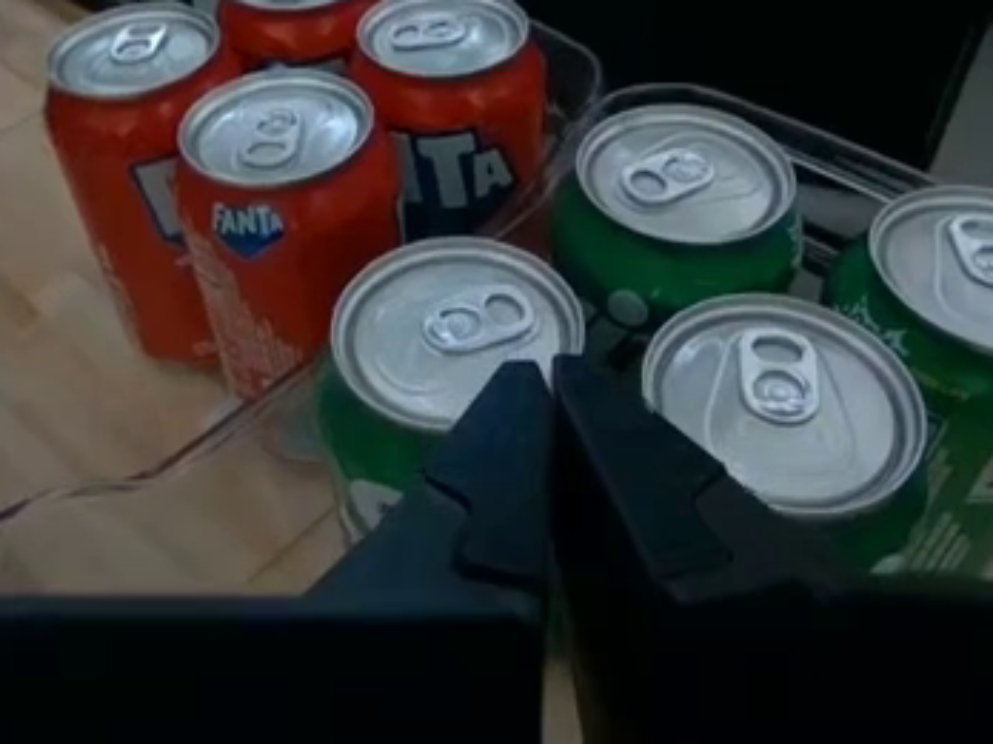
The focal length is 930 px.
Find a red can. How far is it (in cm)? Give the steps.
Position in the image: (289, 169)
Edges: (193, 252), (397, 199)
Size in the image = √((397 − 193)² + (252 − 199)²) = 211 px
Physical size ≈ 5.9 cm
Depth = focal length × physical size / size in the image = 930 × 5.9 / 211 = 26.0 cm
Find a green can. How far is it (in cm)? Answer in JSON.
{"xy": [980, 277], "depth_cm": 20.8}
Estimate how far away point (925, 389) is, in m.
0.202
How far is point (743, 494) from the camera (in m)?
0.070
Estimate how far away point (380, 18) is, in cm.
30.3
